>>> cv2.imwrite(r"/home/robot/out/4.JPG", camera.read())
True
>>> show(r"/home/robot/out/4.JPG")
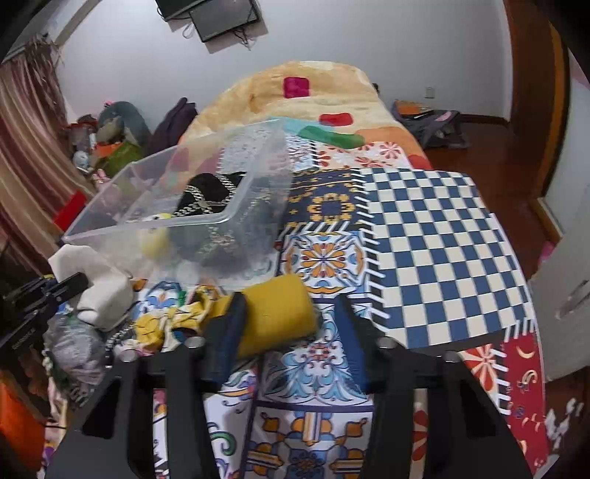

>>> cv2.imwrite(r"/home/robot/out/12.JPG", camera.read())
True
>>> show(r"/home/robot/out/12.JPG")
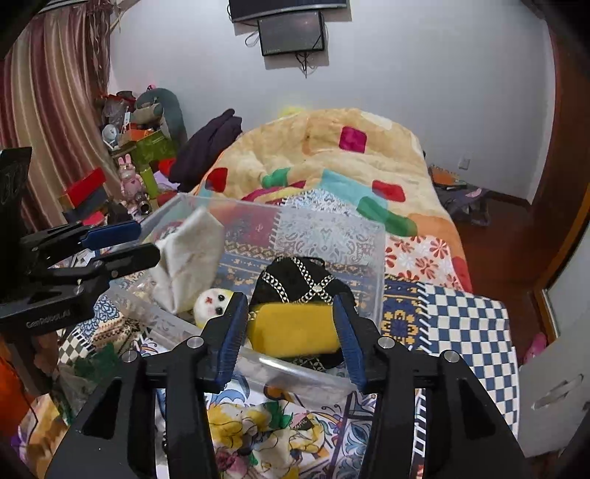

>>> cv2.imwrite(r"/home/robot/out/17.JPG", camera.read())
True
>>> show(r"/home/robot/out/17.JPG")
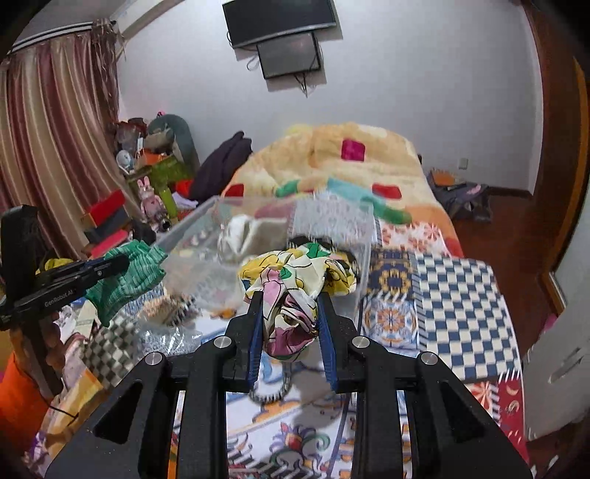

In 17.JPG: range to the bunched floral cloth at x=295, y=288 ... 11.7 centimetres.
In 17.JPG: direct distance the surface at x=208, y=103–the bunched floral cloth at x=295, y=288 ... 186.7 centimetres.
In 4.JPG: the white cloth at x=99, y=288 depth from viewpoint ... 14.4 centimetres.
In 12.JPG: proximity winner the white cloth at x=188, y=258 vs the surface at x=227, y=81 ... The white cloth at x=188, y=258.
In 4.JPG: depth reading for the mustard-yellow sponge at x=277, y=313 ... 11.1 centimetres.
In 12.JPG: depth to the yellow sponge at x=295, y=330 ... 13.8 centimetres.
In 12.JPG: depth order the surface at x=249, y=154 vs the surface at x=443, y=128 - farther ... The surface at x=443, y=128.
